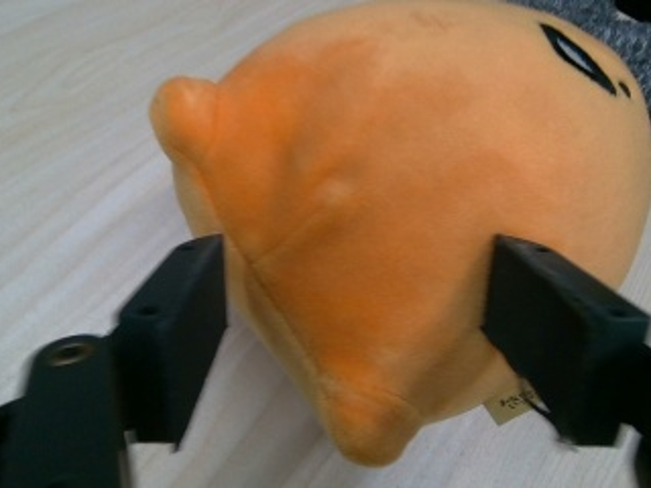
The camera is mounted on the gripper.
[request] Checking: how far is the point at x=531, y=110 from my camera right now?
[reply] 3.6 in
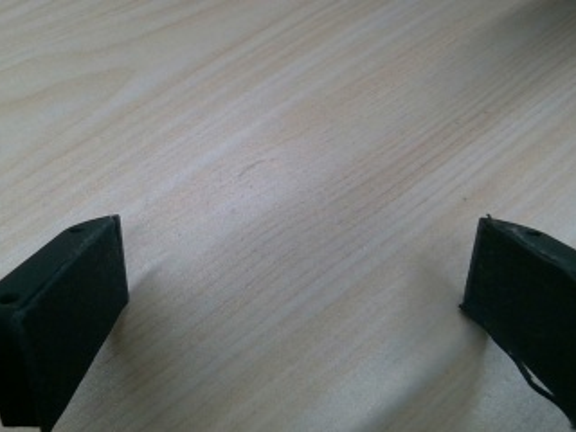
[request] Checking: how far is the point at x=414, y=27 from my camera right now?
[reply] 5.9 in
